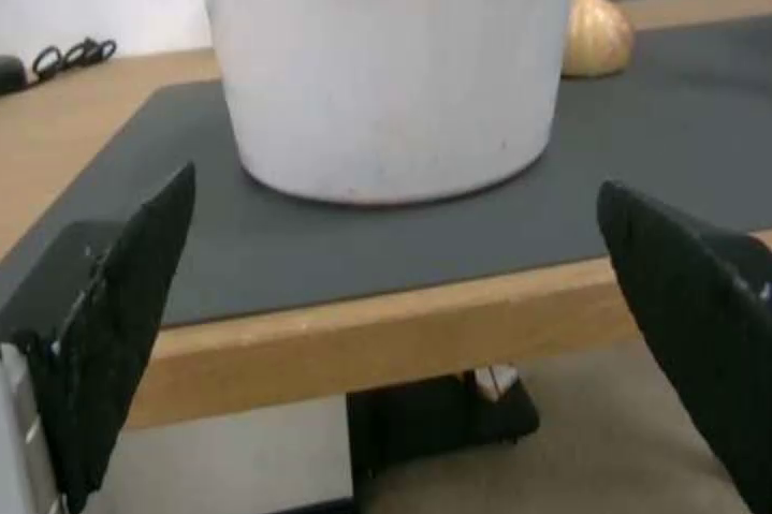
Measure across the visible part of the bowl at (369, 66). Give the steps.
True span ~ 18.4 cm
Opposite edges: (222, 73), (562, 58)
Apparent span = sqrt((562 - 222)**2 + (73 - 58)**2) = 340 px
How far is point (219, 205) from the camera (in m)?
0.290
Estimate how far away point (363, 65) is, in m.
0.239
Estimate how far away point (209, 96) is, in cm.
51.0
